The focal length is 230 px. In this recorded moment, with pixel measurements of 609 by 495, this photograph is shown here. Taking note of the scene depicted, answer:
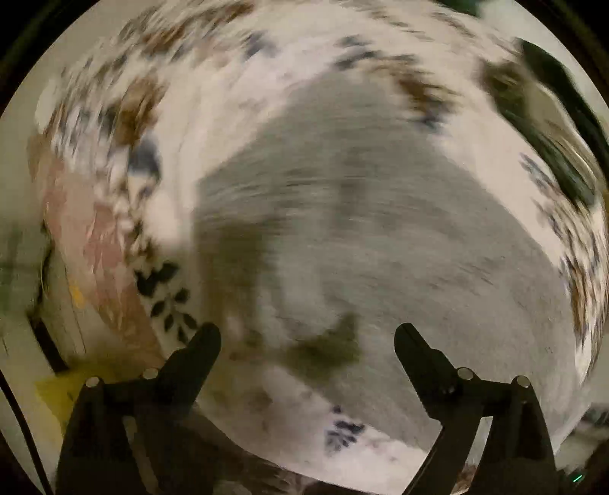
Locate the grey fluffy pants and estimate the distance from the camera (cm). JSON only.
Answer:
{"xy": [381, 235], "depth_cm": 20.0}

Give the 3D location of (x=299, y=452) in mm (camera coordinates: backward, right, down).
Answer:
(-170, -7, 195)

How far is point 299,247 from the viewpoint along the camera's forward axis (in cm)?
19.5

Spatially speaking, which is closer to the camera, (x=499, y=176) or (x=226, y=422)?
(x=226, y=422)

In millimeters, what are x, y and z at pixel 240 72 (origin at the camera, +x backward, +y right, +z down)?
(-220, -84, -234)

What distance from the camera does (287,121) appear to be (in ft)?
0.70

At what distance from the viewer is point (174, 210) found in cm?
19.3

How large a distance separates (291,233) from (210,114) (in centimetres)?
16.9

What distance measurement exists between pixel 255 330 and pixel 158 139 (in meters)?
0.23

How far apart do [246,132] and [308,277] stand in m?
0.16

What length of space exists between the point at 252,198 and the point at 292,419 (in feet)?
0.67

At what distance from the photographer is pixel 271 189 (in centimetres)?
20.2

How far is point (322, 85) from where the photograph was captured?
0.729ft

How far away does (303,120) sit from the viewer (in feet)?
0.70

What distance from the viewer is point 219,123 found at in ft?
0.68

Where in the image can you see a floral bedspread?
(114, 125)

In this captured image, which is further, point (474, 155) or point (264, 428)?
point (474, 155)

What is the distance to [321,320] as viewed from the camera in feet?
0.62

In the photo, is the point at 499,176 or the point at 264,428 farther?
the point at 499,176
